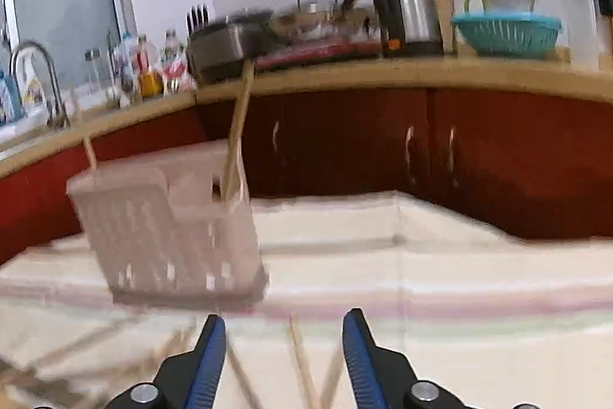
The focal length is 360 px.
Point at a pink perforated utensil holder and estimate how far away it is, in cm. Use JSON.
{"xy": [165, 241], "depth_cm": 31.6}
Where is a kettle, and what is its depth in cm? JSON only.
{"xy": [407, 13], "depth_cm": 63.6}
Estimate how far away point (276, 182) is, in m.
0.931
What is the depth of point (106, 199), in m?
0.308
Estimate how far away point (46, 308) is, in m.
0.396
